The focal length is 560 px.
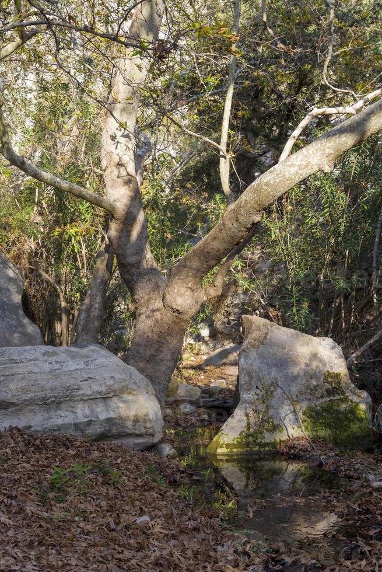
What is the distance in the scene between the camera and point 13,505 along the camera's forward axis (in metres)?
3.94

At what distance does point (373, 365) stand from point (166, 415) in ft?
10.9

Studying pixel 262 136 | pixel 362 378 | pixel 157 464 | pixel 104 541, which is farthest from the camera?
pixel 262 136

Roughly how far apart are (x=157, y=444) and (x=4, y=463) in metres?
2.36

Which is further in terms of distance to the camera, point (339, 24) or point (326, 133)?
point (339, 24)

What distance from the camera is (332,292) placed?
1012 cm

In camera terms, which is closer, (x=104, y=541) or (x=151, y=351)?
(x=104, y=541)

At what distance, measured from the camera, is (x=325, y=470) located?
6.39m

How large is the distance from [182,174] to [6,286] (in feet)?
16.8

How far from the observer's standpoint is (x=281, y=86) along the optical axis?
37.9 ft

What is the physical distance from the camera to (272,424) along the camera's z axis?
7.23 metres

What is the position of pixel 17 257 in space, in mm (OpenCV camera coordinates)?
(-3116, -519, 10148)

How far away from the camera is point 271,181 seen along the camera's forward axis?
21.3 feet

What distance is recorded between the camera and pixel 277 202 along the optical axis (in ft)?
33.8

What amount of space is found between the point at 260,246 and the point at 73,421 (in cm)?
612

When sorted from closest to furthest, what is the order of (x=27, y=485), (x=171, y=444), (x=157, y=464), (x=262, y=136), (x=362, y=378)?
(x=27, y=485)
(x=157, y=464)
(x=171, y=444)
(x=362, y=378)
(x=262, y=136)

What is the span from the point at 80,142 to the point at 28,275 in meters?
2.56

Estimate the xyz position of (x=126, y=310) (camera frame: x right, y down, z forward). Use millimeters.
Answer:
(-1211, 468, 10648)

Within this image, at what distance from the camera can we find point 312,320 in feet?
34.6

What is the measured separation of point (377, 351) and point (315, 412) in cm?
217

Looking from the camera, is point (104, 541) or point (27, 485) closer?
point (104, 541)

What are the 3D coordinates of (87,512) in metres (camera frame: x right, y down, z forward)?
(-0.76, 1.65, 4.11)

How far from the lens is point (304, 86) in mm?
11523
